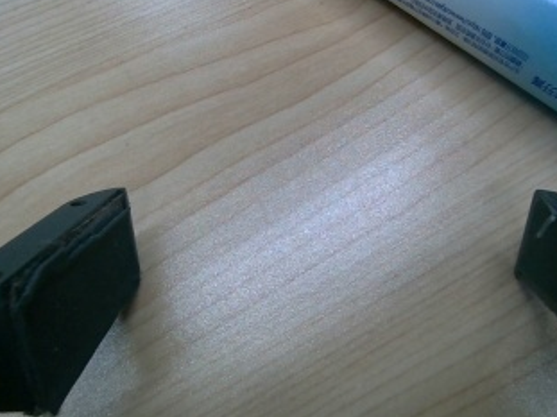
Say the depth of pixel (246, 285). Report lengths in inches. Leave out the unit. 3.8
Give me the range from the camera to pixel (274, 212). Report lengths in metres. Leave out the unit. 0.104
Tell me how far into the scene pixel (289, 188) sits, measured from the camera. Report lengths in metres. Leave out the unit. 0.107
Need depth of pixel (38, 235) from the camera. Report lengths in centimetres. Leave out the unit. 6.6
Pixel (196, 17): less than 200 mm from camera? Yes
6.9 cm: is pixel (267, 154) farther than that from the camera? Yes
